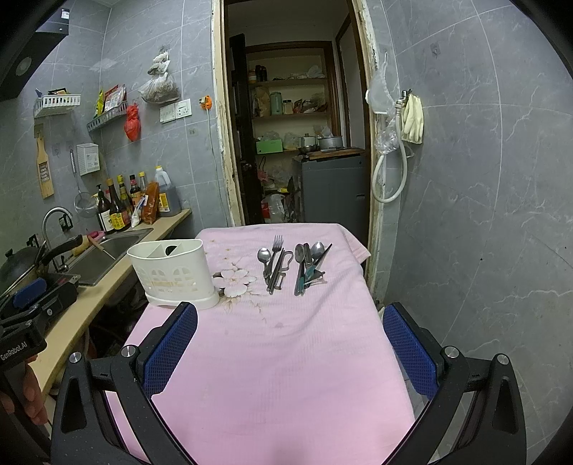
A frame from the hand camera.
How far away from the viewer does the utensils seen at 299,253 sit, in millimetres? 534
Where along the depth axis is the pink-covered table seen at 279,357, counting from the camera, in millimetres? 295
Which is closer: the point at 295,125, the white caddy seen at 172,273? white caddy seen at 172,273
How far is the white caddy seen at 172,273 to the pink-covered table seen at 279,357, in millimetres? 237
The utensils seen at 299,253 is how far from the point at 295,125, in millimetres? 1918
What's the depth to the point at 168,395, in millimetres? 225
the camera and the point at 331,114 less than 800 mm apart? nope
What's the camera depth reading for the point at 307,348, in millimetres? 307
